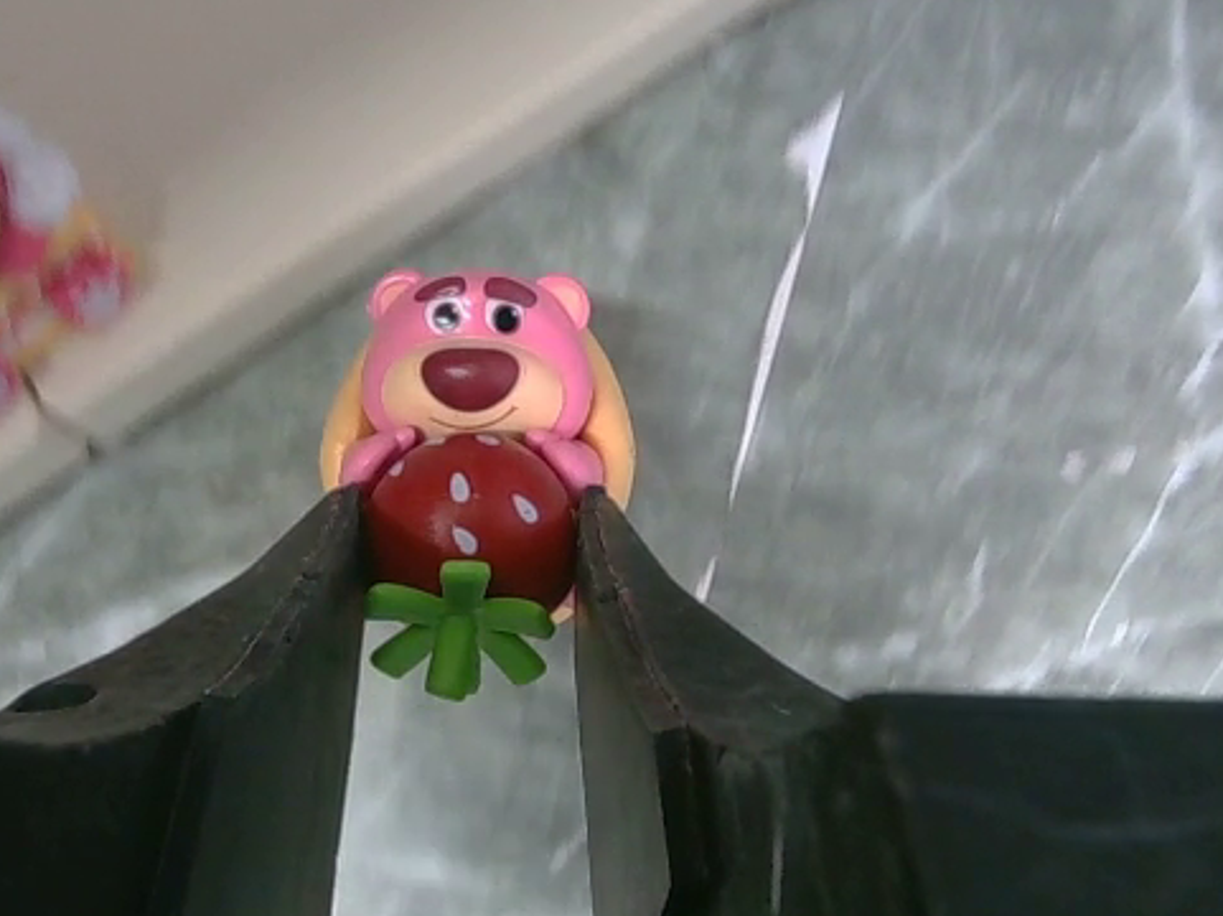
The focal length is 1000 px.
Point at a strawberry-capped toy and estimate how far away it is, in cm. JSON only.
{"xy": [476, 418], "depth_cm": 14.7}
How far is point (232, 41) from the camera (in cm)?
21.5
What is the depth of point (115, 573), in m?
0.211
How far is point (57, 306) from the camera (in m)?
0.184
